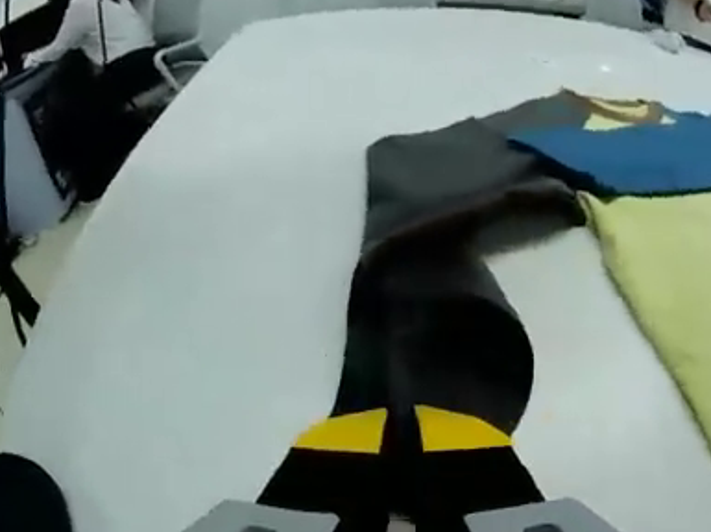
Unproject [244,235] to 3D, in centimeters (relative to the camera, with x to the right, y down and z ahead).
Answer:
(-6.0, -1.6, 20.7)

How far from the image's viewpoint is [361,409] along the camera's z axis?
12.4cm

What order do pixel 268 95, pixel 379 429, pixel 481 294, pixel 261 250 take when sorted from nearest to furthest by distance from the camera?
pixel 379 429, pixel 481 294, pixel 261 250, pixel 268 95

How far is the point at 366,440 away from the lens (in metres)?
0.092

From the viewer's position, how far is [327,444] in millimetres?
90

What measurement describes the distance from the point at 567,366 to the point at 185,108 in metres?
0.419

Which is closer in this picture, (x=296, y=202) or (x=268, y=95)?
(x=296, y=202)

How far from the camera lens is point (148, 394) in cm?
13.9

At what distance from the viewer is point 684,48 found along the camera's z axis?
799 millimetres

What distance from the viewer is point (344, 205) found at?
0.220 meters

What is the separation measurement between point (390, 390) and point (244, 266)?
0.101 metres

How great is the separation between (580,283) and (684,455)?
95 millimetres

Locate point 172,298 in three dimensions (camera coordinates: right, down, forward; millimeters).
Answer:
(-89, 17, 176)

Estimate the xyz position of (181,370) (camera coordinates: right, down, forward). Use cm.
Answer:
(-7.2, 4.4, 14.7)

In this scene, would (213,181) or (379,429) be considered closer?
(379,429)

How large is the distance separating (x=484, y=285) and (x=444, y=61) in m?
0.396

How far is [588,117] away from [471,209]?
8.72 inches

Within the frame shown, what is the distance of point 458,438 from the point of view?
90mm

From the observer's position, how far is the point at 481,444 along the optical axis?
0.281 feet

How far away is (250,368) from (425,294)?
0.074m

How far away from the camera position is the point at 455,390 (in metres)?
0.124

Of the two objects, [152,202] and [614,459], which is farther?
[152,202]

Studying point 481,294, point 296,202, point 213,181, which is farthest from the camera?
point 213,181
